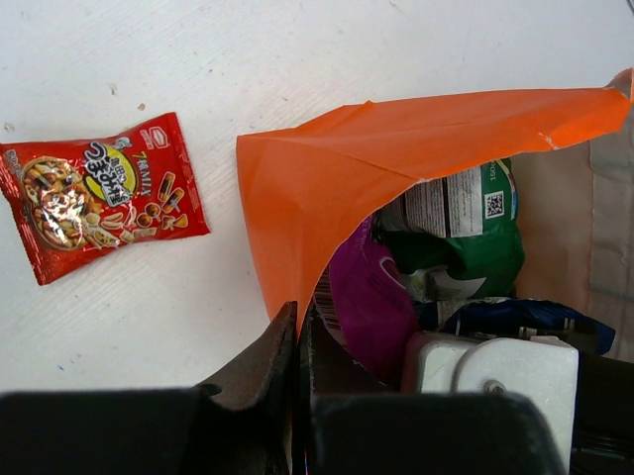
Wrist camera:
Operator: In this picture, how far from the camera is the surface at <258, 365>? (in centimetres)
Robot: 8.5 centimetres
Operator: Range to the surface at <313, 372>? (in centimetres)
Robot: 8.0 centimetres
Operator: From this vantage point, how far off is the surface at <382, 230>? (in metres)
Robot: 0.280 metres
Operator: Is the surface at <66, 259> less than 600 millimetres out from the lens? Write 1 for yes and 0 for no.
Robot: 1
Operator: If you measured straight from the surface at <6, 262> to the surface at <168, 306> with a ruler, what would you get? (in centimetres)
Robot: 14.1 centimetres
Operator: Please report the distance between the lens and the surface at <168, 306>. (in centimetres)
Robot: 36.7 centimetres
